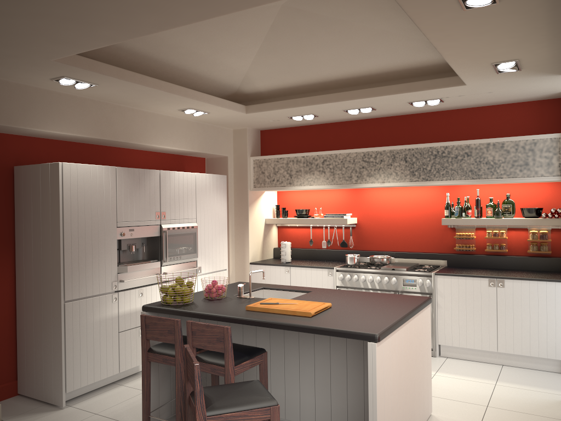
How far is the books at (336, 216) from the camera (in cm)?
711.5
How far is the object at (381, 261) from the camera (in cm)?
668.2
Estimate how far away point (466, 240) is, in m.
6.272
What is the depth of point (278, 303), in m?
3.832
